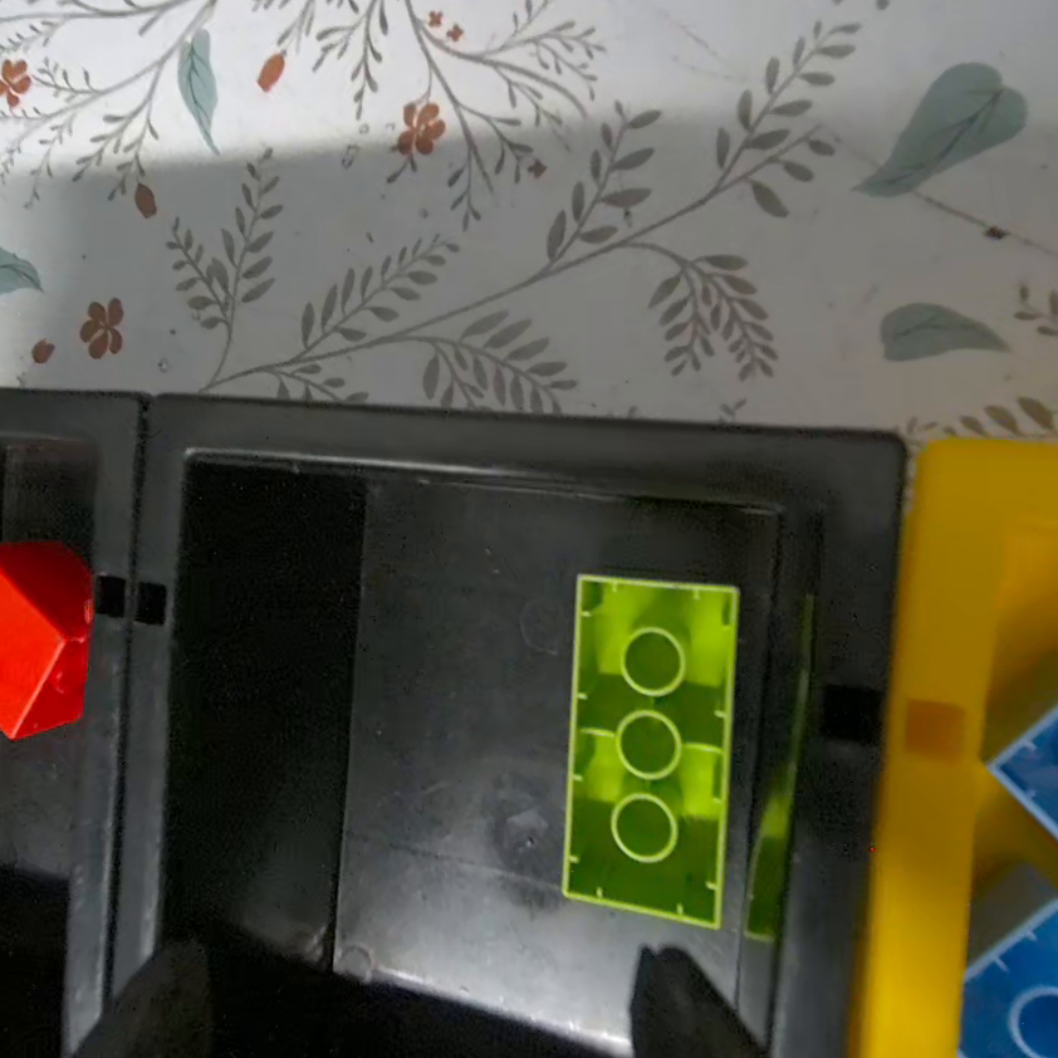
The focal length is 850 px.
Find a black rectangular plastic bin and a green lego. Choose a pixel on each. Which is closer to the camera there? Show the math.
Black rectangular plastic bin: pixel (302, 789), depth ≈ 19.7 cm
Green lego: pixel (654, 632), depth ≈ 17.3 cm
Comparison: 17.3 < 19.7
Closer to the camera: green lego
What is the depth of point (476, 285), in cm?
21.1
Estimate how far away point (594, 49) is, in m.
0.201
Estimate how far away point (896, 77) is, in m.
0.179
